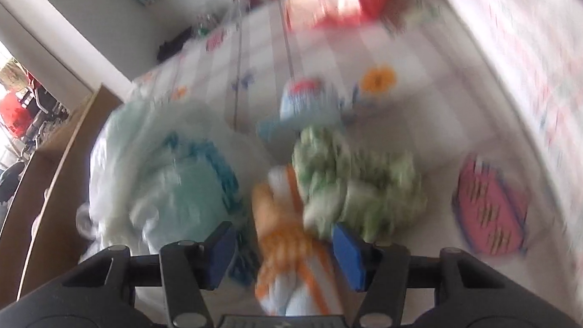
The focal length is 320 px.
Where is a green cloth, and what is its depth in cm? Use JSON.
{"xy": [371, 191], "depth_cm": 17.5}
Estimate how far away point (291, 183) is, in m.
0.20
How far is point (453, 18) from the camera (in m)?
0.27
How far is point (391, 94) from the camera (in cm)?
25.5
